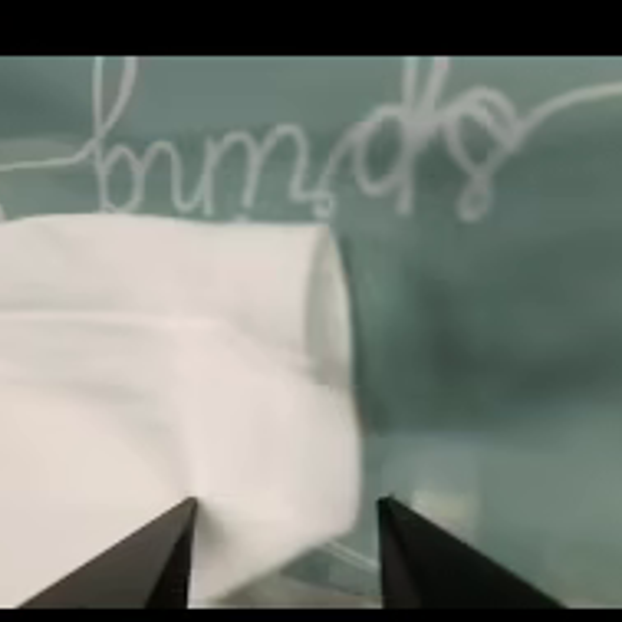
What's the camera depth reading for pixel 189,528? 17.4 centimetres.
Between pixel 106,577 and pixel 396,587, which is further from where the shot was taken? Pixel 396,587.
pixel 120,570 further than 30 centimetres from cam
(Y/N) N.
